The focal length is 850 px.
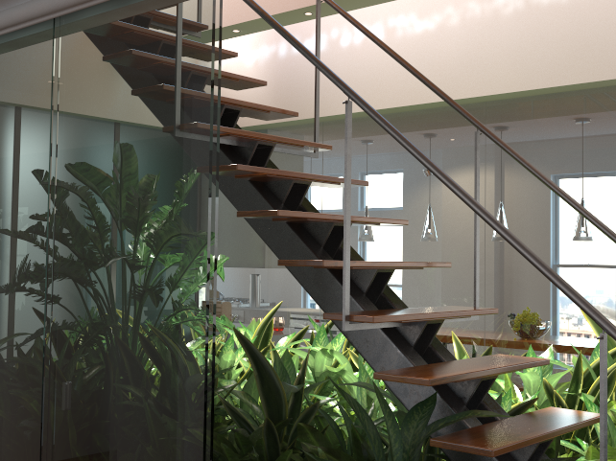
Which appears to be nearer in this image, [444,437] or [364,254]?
[444,437]

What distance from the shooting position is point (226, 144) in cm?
334

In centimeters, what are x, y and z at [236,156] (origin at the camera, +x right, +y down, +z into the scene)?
(-29, -30, 341)

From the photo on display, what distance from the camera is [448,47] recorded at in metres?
4.84

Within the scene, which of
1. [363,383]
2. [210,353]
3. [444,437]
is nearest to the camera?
[444,437]

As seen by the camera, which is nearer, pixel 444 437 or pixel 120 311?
pixel 444 437

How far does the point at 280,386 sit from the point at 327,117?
262cm

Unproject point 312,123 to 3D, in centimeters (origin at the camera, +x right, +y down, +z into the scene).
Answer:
(3, -72, 569)

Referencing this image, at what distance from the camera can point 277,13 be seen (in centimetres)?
468

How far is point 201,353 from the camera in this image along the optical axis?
2685mm

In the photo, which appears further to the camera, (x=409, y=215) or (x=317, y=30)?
(x=409, y=215)

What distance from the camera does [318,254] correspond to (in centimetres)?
306

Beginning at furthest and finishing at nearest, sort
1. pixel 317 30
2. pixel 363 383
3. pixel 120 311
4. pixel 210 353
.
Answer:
pixel 317 30
pixel 363 383
pixel 120 311
pixel 210 353

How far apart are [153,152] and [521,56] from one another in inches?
96.5

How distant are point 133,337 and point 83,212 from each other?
541mm

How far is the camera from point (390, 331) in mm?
2867

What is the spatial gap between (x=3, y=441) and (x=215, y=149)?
5.32 ft

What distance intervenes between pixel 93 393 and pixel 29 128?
1.11 meters

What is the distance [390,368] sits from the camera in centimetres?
282

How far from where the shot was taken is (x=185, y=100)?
278 centimetres

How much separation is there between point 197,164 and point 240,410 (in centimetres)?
122

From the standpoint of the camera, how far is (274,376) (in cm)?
321

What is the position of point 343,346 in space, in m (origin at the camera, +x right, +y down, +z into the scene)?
(0.21, 0.67, 4.95)
